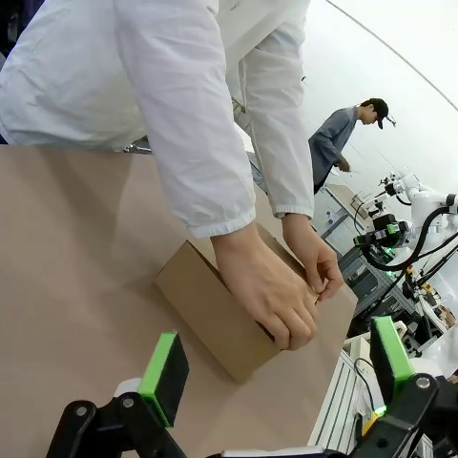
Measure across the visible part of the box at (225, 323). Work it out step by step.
Actual size ≈ 18.0 cm
Edges: (176, 253), (257, 368)
Size in the image = √((257 - 176)² + (368 - 253)²) = 141 px
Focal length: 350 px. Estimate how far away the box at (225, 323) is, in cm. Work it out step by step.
Distance = focal length × actual size / size in the image = 350 × 18.0 / 141 = 44.7 cm
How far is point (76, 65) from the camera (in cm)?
41.4
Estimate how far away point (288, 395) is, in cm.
48.3
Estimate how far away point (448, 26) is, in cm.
344.0
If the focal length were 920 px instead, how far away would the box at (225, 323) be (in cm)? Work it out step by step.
Distance = focal length × actual size / size in the image = 920 × 18.0 / 141 = 117.4 cm
